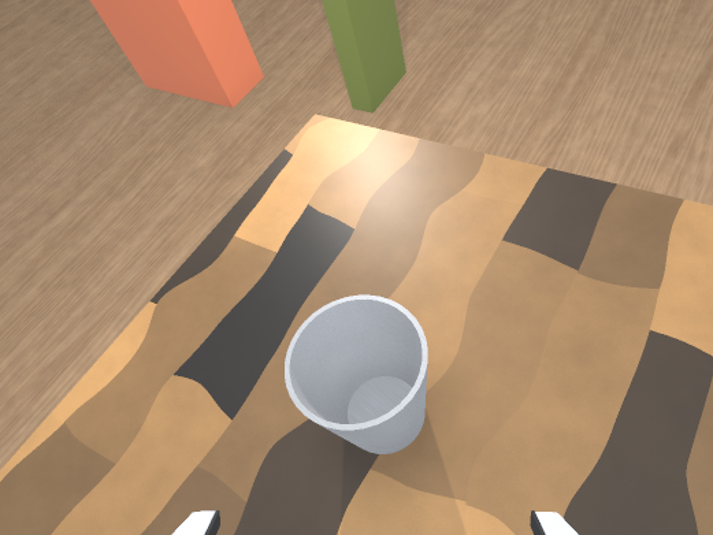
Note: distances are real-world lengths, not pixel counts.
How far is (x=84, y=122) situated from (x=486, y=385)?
93.28 inches

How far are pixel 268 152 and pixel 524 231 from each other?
1.518 metres

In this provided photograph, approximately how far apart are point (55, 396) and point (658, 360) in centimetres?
150.5

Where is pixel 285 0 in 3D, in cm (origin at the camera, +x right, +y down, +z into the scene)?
(-34.2, -129.3, 245.7)

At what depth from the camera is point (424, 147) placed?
480 millimetres

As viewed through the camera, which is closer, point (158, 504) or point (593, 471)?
point (593, 471)

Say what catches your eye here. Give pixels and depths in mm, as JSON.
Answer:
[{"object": "cup", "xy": [361, 372], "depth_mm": 339}]

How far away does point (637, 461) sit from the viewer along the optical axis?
0.282m

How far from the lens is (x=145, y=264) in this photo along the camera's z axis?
5.260ft

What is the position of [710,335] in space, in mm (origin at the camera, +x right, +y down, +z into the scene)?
(230, 44, 313)

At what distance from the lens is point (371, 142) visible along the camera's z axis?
50.1cm

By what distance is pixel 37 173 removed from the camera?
2056 millimetres

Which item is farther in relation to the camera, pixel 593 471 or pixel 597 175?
pixel 597 175

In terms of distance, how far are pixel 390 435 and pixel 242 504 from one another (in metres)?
0.120

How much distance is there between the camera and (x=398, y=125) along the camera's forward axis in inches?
67.71

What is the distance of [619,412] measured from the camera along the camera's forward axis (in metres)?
0.299

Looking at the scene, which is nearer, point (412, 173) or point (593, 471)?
point (593, 471)

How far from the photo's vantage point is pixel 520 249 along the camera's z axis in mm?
386
